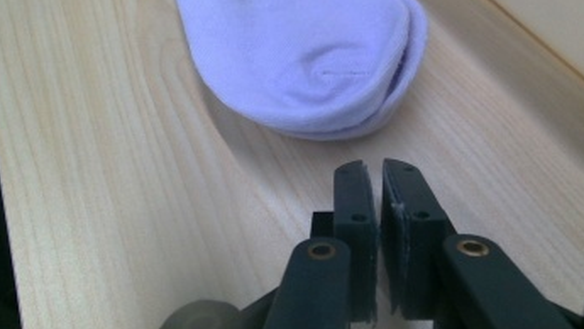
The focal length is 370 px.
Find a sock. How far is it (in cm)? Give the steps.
Position in the image: (305, 34)
Endpoints: (192, 52), (422, 52)
Span in pixels = 422 - 192 = 230 px
Physical span ≈ 8.1 cm
Distance = focal length × physical span / span in pixels = 370 × 8.1 / 230 = 13.0 cm
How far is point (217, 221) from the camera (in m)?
0.117
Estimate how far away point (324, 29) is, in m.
0.140
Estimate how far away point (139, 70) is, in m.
0.148
